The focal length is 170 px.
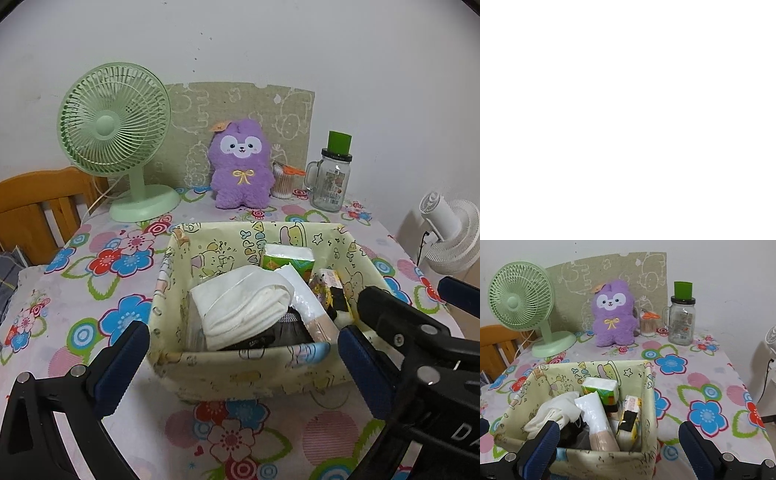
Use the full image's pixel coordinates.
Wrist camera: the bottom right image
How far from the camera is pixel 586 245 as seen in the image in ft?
1.507

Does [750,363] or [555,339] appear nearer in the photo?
[555,339]

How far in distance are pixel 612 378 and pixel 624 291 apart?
1.149 ft

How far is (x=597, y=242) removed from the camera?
0.455 m

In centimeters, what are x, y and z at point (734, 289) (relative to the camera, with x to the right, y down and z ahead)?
(40.5, -28.0, 48.9)

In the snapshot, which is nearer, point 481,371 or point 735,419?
point 735,419

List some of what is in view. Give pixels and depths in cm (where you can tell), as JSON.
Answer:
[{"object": "green fan", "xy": [521, 302], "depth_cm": 35.2}, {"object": "glass jar", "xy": [682, 321]}]

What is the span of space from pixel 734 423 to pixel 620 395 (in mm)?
219

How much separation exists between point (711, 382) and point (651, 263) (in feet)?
1.381

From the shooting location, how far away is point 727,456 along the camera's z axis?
6.2 cm

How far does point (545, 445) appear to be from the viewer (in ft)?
0.258

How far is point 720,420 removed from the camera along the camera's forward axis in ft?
0.821

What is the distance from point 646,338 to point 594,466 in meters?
0.448

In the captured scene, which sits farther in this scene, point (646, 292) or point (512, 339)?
point (512, 339)

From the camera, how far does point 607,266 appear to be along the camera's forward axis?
19.83 inches

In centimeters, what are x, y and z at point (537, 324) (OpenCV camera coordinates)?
(-26.5, -11.1, 43.1)

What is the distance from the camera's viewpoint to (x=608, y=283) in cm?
52.1

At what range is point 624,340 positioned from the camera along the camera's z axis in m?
0.492
